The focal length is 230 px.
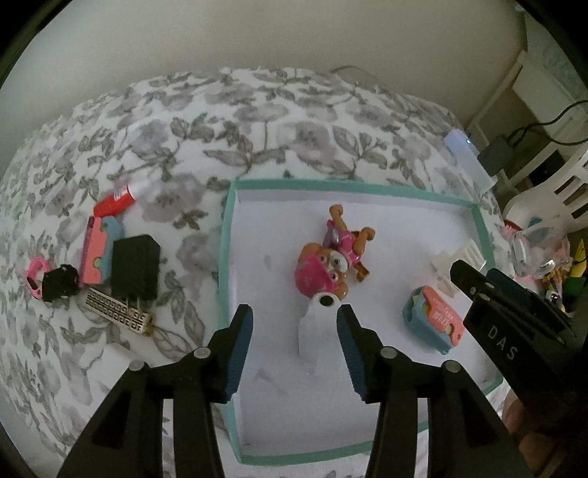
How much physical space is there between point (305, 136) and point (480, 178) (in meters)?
0.29

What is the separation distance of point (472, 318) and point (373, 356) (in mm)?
58

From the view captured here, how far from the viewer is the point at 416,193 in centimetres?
20.9

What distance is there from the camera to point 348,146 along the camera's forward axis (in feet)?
0.82

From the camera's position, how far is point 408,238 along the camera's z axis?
216mm

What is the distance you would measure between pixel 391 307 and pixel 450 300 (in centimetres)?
8.1

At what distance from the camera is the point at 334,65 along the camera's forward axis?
0.33 meters

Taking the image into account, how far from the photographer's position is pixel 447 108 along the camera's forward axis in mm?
366

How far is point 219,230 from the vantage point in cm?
20.1

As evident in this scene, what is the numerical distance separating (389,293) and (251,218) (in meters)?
0.15

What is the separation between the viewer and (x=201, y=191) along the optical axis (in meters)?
0.21

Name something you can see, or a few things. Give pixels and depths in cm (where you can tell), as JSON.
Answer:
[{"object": "gold patterned clip", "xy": [118, 311], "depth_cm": 15.2}, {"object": "red tube", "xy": [110, 202], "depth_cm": 17.9}, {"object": "pink-suited toy pup", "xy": [331, 261], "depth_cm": 16.2}, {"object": "black charger plug", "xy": [134, 267], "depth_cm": 15.4}, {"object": "teal-rimmed white tray", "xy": [228, 235], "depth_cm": 17.5}, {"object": "pink carabiner", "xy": [37, 274]}]

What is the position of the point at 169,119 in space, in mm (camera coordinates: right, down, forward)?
(-174, -187, 244)

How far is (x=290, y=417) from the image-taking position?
0.15 m

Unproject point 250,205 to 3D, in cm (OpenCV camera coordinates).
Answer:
(-4.0, -4.4, 20.9)

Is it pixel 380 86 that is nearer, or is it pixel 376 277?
pixel 376 277

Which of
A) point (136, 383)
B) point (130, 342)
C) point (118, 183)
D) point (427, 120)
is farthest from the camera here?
point (427, 120)

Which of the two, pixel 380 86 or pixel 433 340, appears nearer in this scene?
pixel 433 340
